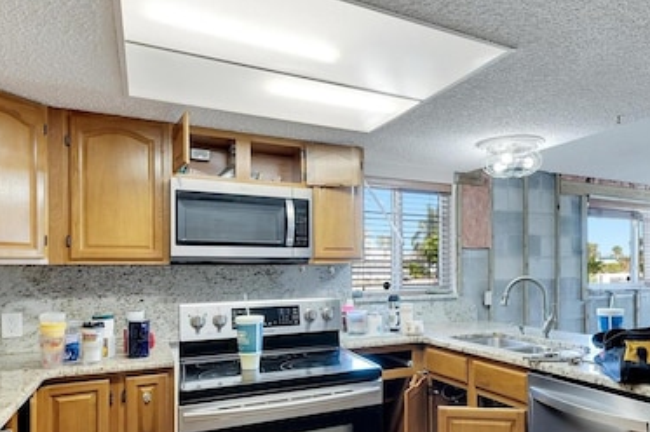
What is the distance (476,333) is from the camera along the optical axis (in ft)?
9.28

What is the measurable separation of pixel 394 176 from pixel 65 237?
1.95m

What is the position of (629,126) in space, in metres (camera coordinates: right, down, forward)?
(1.96, -0.58, 2.90)

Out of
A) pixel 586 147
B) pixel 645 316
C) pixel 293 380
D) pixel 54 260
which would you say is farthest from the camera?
pixel 645 316

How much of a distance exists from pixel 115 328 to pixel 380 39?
6.88 ft

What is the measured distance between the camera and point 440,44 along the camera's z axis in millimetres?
1636

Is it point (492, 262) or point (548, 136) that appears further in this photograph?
point (492, 262)

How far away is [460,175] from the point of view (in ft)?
11.8

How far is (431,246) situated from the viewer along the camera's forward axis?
3543 mm

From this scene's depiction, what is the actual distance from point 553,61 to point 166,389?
2.12m

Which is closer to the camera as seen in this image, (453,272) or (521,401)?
(521,401)

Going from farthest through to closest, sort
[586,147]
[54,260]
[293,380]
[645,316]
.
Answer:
1. [645,316]
2. [586,147]
3. [54,260]
4. [293,380]

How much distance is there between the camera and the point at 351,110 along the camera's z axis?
7.72ft

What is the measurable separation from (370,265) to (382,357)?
2.36ft

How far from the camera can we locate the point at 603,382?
5.17ft

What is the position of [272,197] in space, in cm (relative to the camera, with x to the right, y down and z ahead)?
(-26, -9, 277)

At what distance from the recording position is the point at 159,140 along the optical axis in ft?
8.82

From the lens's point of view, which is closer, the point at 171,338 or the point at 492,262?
the point at 171,338

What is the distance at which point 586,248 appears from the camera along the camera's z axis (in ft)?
13.1

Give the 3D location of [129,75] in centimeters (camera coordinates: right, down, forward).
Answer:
(-70, -51, 206)

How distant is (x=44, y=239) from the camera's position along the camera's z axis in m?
2.48

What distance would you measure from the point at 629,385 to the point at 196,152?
2395mm

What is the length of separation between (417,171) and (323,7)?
2129 mm
